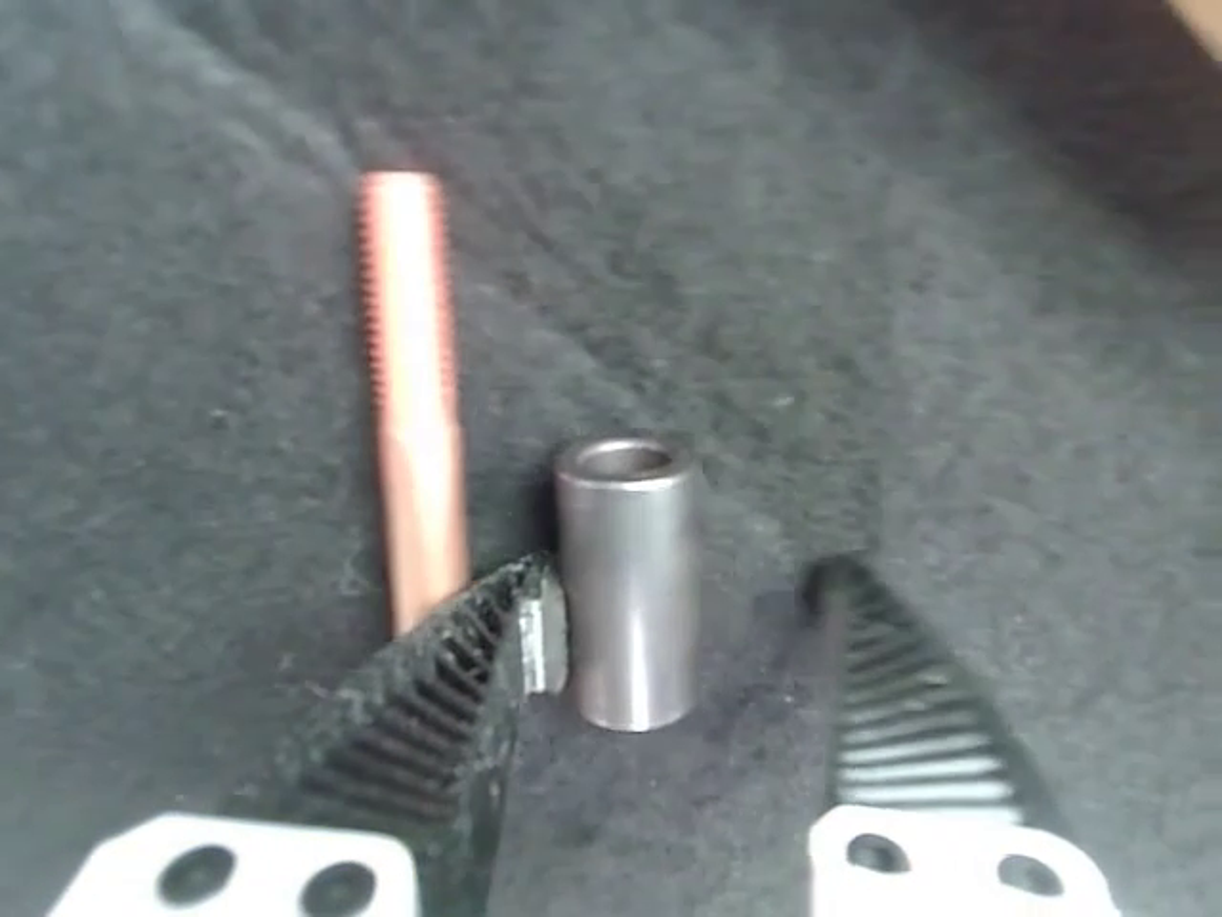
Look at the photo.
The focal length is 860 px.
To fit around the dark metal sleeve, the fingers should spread nineteen millimetres.
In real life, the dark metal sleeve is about forty-one millimetres long.
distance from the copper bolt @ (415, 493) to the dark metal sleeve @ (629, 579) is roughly thirty-three millimetres
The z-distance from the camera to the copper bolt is one hundred twenty-one millimetres.
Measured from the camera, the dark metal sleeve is one hundred thirteen millimetres away.
